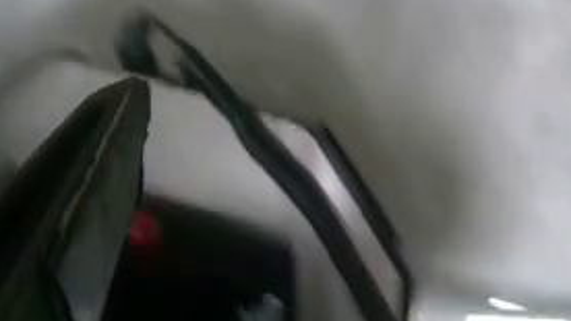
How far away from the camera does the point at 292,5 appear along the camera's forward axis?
0.776m

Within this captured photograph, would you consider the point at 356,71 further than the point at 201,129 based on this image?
Yes

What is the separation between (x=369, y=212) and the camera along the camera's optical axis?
559 mm

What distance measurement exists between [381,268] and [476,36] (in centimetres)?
31.3

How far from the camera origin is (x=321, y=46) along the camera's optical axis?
0.772m

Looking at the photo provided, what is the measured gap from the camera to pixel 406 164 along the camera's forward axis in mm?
771

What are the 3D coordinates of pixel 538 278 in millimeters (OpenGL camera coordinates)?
(287, -134, -755)

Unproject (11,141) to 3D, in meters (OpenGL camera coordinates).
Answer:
(-0.223, 0.016, -0.590)

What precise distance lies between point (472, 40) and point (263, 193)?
32.9cm

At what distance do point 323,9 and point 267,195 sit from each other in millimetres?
301

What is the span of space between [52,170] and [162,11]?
0.718 metres

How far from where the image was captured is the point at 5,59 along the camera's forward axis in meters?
0.867

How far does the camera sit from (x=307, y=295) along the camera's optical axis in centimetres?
55.7

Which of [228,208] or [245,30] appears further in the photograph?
[245,30]

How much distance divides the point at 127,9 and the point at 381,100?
32.0 centimetres

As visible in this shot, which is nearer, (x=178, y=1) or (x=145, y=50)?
(x=145, y=50)

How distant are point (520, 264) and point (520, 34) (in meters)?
0.259

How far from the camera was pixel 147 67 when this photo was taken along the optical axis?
59.3 centimetres

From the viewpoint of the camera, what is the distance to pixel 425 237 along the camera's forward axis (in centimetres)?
77.7

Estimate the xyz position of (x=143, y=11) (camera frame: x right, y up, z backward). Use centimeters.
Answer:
(-16.4, 17.6, -81.7)

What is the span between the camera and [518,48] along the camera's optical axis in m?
0.725
